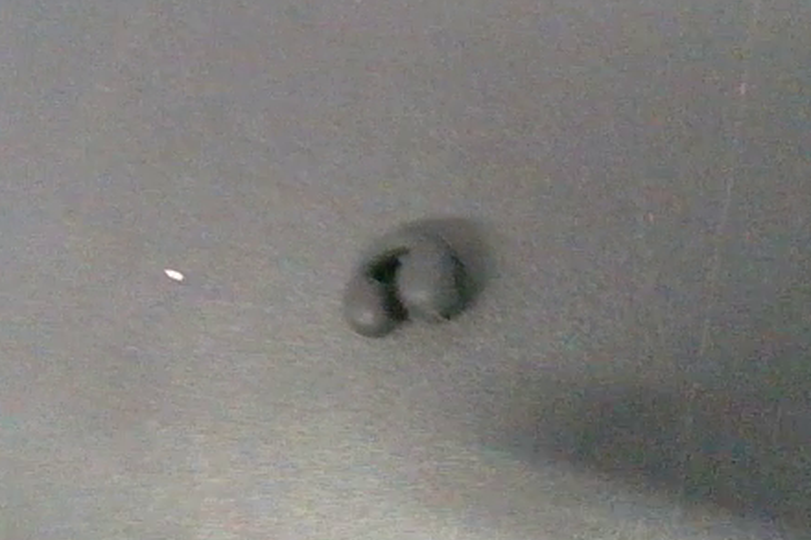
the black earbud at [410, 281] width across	1.0 in
